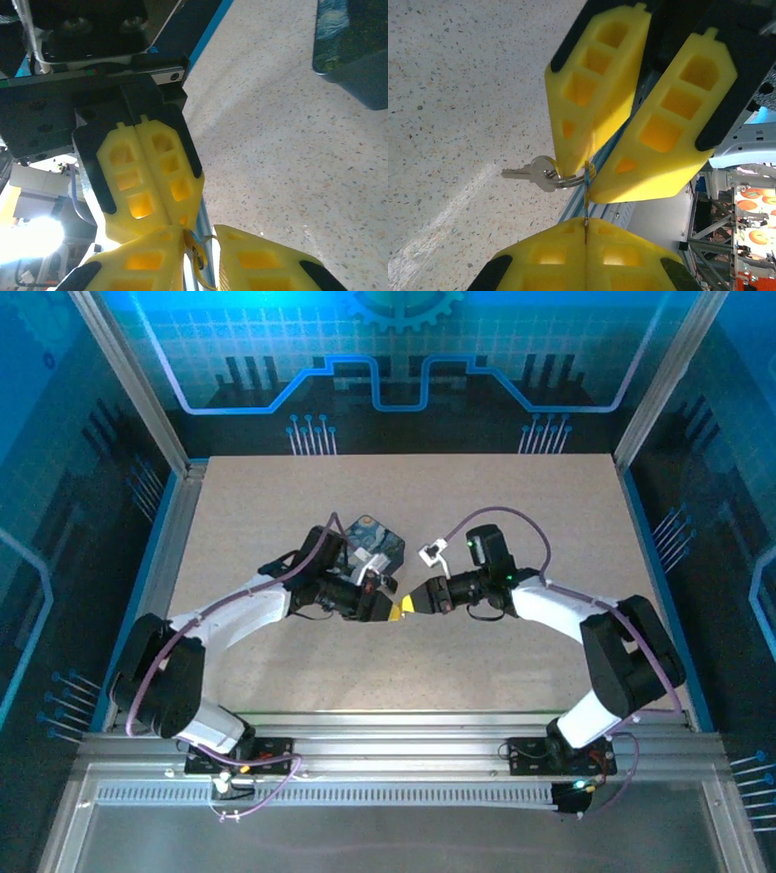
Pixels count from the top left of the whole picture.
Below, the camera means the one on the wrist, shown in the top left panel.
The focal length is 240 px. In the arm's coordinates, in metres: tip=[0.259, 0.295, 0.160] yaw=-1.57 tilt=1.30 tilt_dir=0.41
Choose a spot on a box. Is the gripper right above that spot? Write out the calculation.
Box: at (354, 49)
Going straight down, the gripper lands at: (377, 270)
Offset right in the image ≈ 0.066 m (measured parallel to the ground, though from here the point appears left of the landing spot)
Offset up in the image ≈ 0.110 m
Image right, in the arm's axes = (cos(yaw), sin(yaw)) = (cos(-1.57), sin(-1.57)) = (0.001, -1.000)
Image up, in the arm's axes = (-sin(yaw), cos(yaw)) = (1.000, 0.001)
Move = offset right × image right + offset up × image up = 0.066 × (0.001, -1.000) + 0.110 × (1.000, 0.001) = (0.110, -0.066) m
Goal = tip + move = (0.259, 0.295) + (0.110, -0.066) = (0.369, 0.229) m
Length of the move = √(0.110² + (-0.066)²) = 0.128 m
Lined up (within 0.02 m)? 0.128 ≥ 0.02, so no
